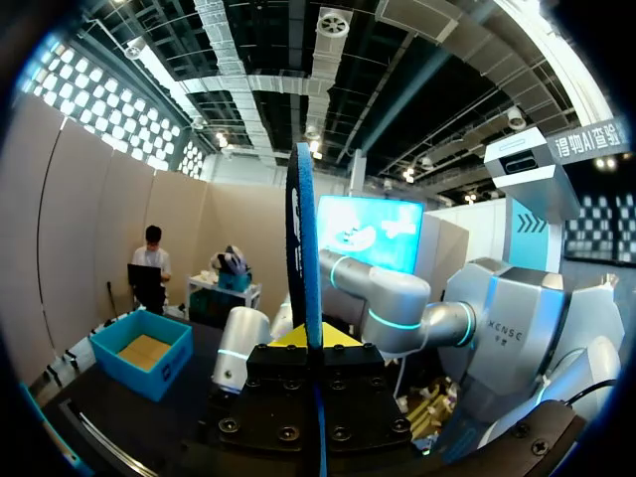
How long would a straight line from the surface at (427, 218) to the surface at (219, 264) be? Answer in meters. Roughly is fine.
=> 2.4
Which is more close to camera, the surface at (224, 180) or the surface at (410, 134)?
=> surface at (410, 134)
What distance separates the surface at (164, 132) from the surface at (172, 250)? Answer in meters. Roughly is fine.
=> 4.6
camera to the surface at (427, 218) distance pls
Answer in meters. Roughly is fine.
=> 2.3
